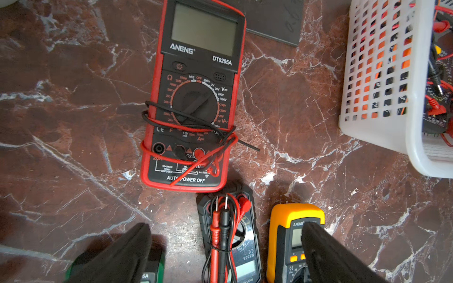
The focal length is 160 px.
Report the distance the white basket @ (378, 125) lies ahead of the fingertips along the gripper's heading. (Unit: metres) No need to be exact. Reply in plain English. Counting only the direction the gripper points, the white basket @ (378, 125) is ahead of the jaw tips by 0.10 metres.
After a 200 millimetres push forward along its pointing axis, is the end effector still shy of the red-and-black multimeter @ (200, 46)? no
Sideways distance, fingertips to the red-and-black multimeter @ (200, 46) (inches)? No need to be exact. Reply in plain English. Compared with the fingertips, the red-and-black multimeter @ (200, 46) sits off to the side by 1 inch to the left.
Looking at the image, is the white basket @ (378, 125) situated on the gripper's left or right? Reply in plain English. Relative to the gripper, the white basket @ (378, 125) is on the right.
